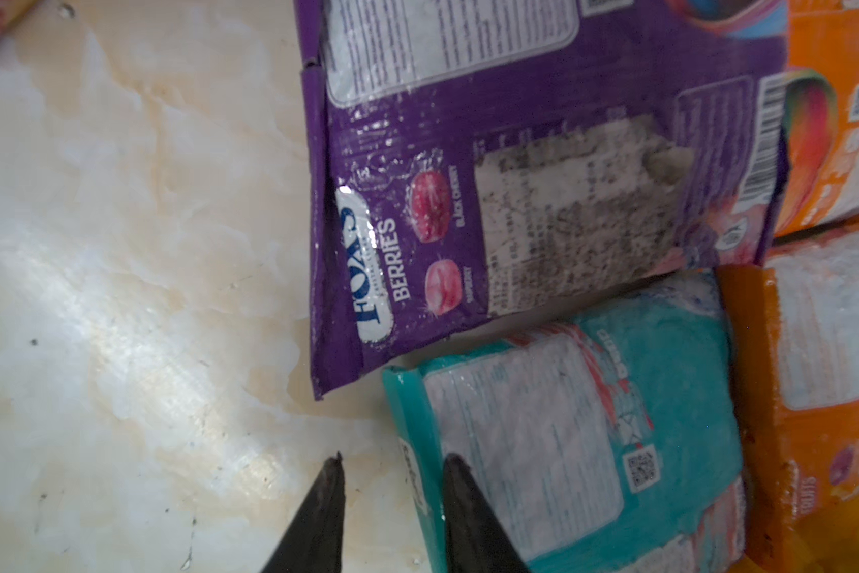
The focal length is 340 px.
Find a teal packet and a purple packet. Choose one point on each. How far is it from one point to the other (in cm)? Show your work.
Teal packet: at (657, 413), depth ≈ 11.7 cm
Purple packet: at (497, 174), depth ≈ 8.9 cm
Difference in the image plane ≈ 9.4 cm
Depth difference = 11.7 − 8.9 = 2.8 cm
Total distance = √(difference in the image plane² + depth difference²) = √(9.4² + 2.8²) = 9.8 cm
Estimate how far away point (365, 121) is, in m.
0.087
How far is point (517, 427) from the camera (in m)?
0.108
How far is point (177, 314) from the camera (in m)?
0.102
